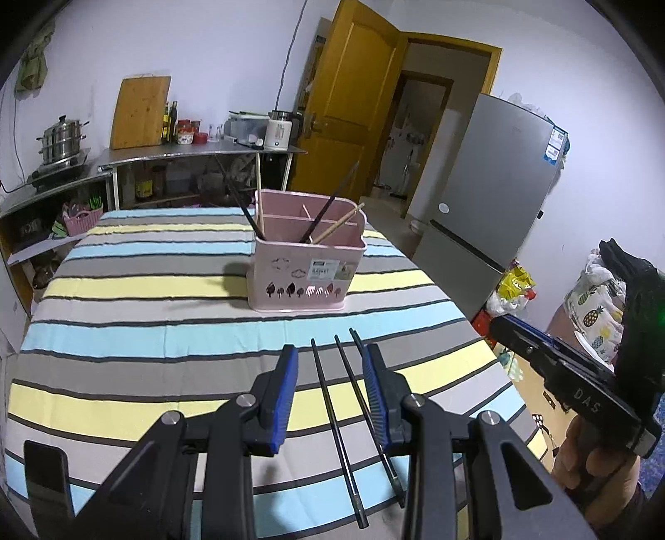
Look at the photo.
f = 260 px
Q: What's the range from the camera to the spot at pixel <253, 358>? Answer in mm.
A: It's roughly 280 mm from the lens.
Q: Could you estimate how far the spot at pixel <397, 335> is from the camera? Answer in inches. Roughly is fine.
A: I'd say 14 in.
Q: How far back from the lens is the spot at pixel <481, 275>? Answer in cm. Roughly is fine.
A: I'd say 111 cm.
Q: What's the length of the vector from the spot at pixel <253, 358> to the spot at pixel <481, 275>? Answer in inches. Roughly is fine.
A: Somewhere around 47 in.
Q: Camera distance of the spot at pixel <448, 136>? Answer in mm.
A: Close to 2390 mm.
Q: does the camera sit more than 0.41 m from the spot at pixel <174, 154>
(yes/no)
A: yes
